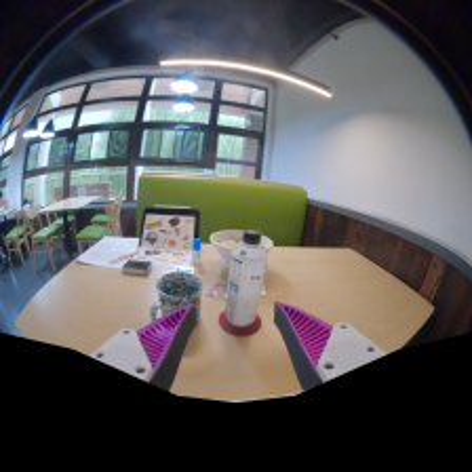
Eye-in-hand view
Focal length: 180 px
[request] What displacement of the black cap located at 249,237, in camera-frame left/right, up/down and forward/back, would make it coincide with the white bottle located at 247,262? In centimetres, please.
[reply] left: 0.4 centimetres, down: 4.1 centimetres, back: 0.7 centimetres
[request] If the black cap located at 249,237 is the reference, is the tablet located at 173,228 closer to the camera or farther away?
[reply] farther
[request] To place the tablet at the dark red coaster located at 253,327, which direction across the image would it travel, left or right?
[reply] right
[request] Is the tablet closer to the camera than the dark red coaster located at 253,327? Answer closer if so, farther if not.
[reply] farther
